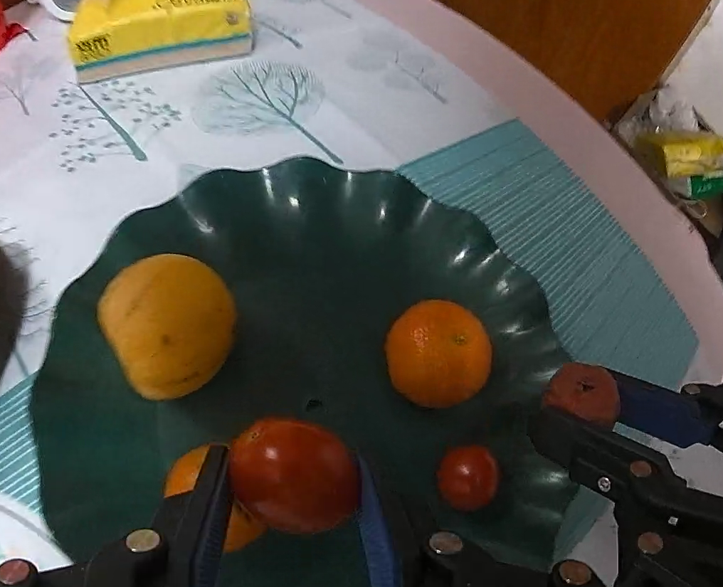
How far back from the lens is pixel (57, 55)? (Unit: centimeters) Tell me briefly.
The range from the camera to pixel (57, 55) is 27.3 cm.

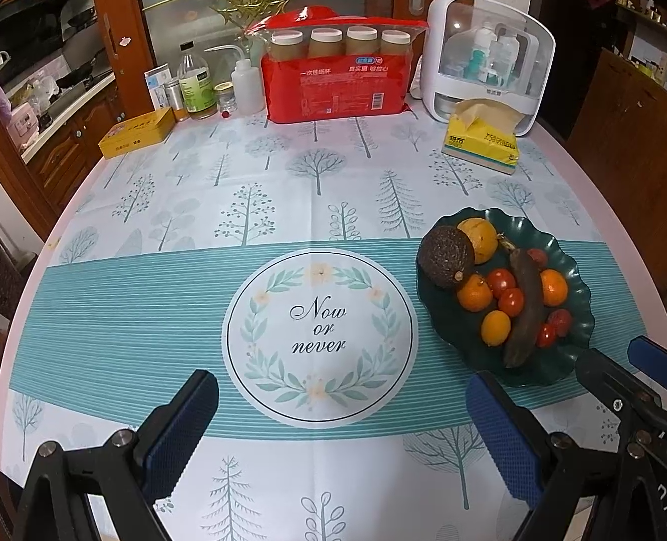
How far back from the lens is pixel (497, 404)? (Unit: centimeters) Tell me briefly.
The range from the camera to pixel (497, 404) is 8.1 cm.

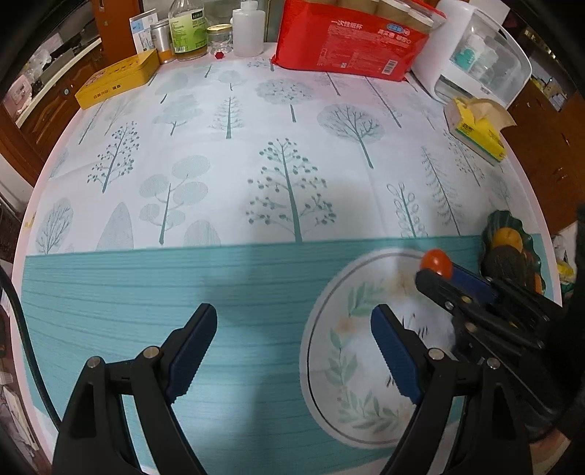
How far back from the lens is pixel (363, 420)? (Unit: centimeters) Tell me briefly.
The range from the camera to pixel (363, 420) is 14.8 cm.

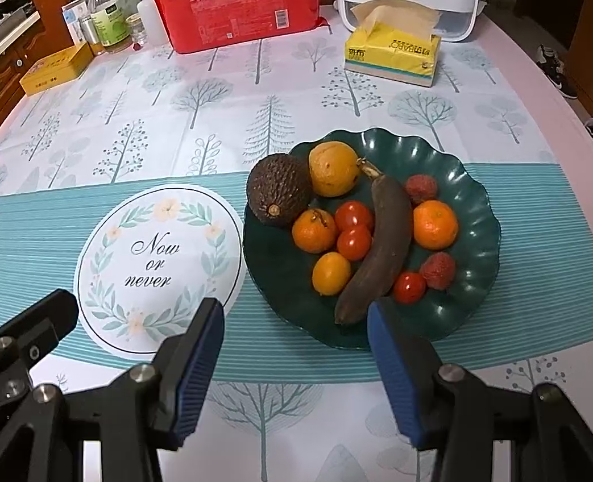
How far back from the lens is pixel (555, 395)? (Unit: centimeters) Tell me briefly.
The range from the camera to pixel (555, 395) is 6.5 cm.

